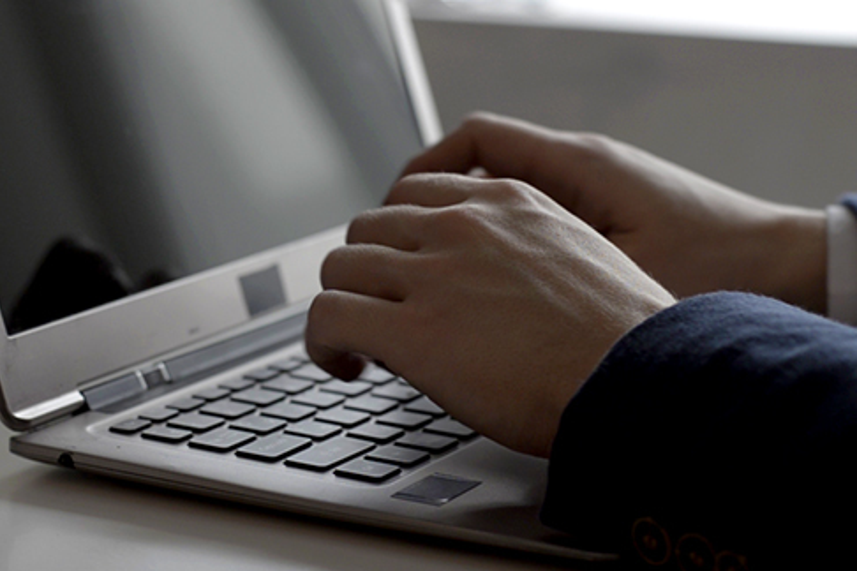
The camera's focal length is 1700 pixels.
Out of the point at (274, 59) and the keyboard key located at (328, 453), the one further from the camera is the point at (274, 59).
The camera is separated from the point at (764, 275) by 74.6cm.
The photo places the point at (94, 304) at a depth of 67.1cm.
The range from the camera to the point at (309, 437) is 60.1cm.
